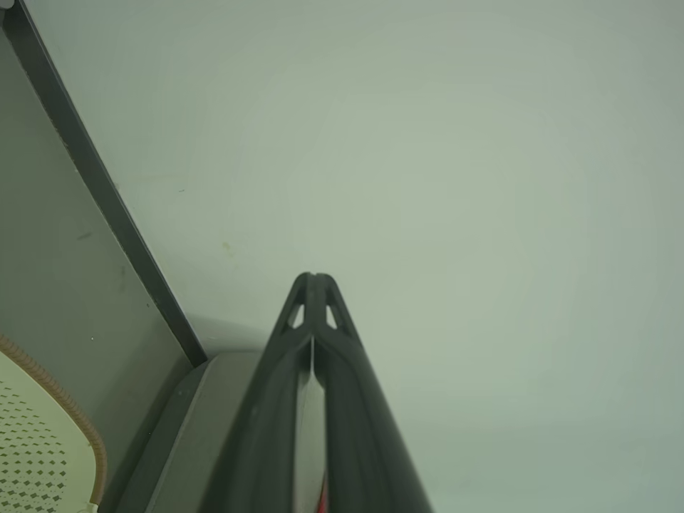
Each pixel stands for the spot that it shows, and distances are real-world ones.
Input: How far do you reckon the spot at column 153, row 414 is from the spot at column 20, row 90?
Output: I get 64.3 centimeters.
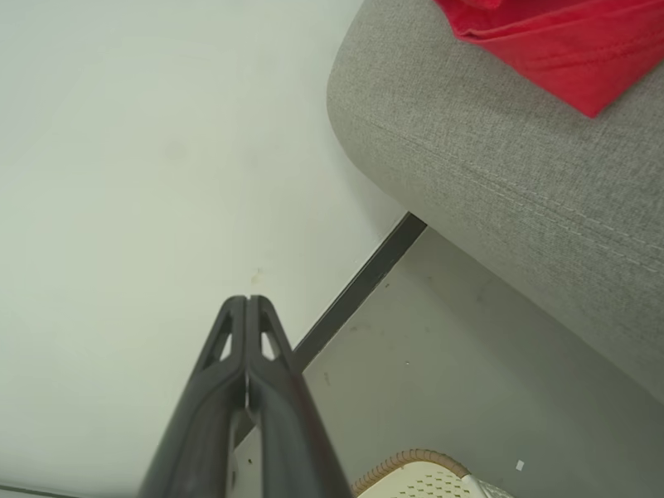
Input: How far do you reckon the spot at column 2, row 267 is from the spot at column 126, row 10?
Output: I get 38.6 centimeters.
